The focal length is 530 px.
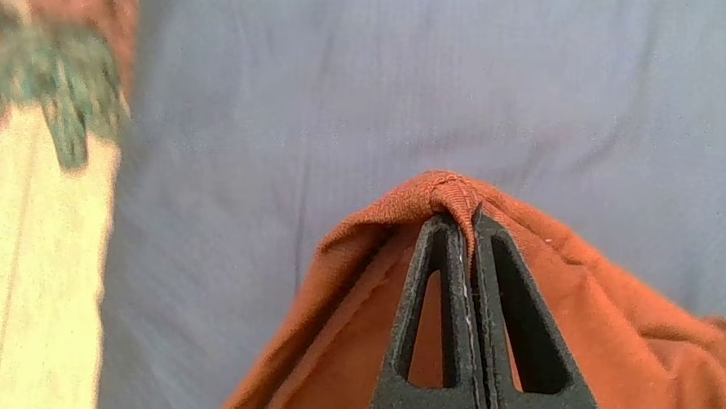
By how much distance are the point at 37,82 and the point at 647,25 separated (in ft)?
3.141

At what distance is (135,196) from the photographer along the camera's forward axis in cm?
34.7

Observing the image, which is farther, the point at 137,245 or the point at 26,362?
the point at 26,362

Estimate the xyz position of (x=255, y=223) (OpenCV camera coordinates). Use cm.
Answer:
(-6.6, 1.2, 33.9)

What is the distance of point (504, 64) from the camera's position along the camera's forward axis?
0.398 meters

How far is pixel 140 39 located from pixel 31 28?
76.1 centimetres

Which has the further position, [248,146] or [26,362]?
[26,362]

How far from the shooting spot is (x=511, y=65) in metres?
0.399

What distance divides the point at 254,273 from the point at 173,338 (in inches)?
2.33

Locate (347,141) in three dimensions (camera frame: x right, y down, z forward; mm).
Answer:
(-10, -41, 362)

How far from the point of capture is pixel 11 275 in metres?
0.903

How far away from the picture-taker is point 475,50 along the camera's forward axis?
0.398 m

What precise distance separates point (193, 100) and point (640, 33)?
1.155 feet

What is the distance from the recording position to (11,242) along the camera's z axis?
3.012ft

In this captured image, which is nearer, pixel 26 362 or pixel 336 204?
pixel 336 204

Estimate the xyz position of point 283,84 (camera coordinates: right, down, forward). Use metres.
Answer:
(-0.052, -0.079, 0.369)

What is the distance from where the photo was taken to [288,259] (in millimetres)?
334

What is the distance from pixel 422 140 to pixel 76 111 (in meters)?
0.822

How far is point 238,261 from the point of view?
1.088 feet

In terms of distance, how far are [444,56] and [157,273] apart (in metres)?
0.245

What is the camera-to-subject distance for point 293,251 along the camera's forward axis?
33.6cm
